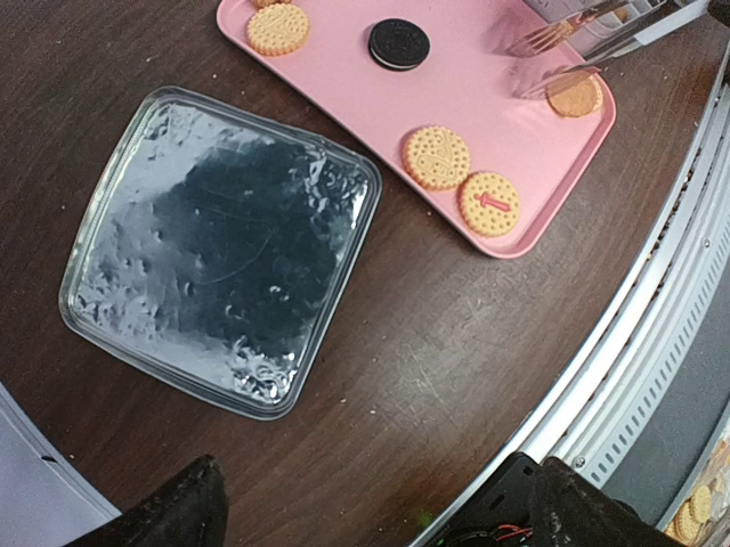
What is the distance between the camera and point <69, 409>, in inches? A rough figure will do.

8in

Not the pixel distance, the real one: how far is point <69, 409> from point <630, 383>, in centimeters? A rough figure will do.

47cm

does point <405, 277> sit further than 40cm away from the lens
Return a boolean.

false

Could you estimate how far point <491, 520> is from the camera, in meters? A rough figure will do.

0.26m

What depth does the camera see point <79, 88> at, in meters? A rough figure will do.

0.22m

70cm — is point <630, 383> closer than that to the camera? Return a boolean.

true

